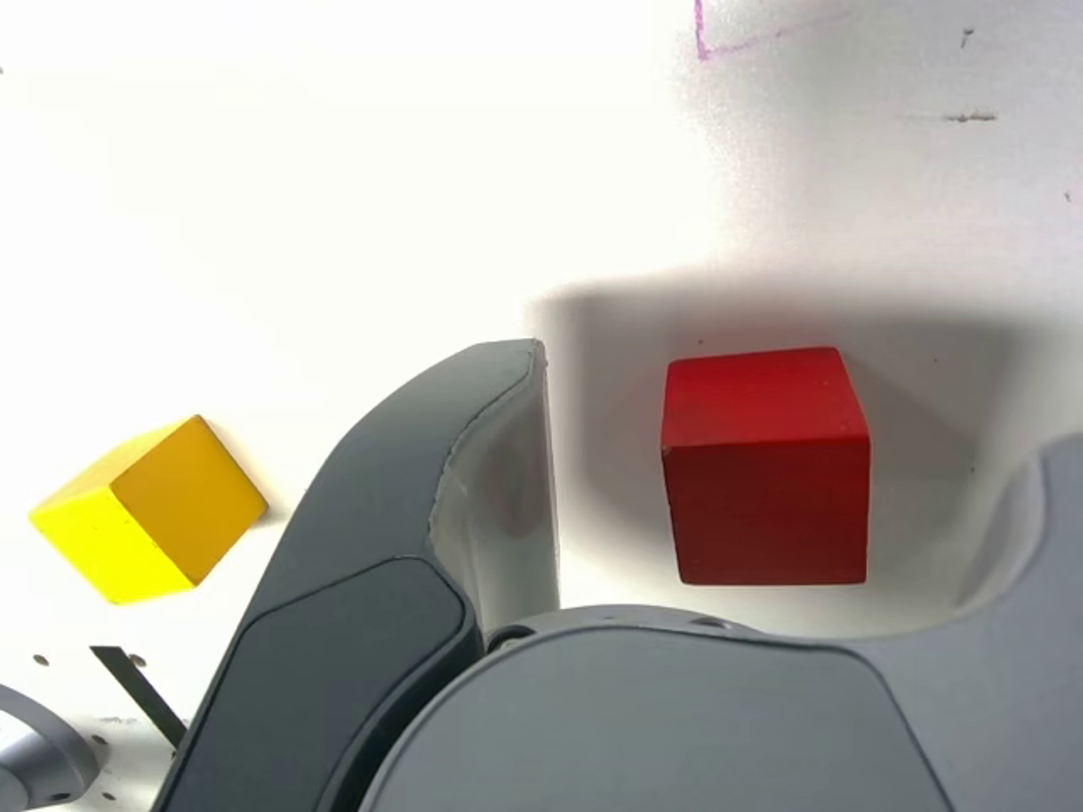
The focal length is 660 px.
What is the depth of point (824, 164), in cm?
13.8
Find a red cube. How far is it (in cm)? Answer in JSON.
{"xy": [765, 432], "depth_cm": 13.3}
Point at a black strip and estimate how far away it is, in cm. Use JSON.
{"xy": [122, 669], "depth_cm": 31.4}
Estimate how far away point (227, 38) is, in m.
0.151
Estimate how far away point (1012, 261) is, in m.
0.140
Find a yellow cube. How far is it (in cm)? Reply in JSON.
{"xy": [144, 523], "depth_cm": 18.8}
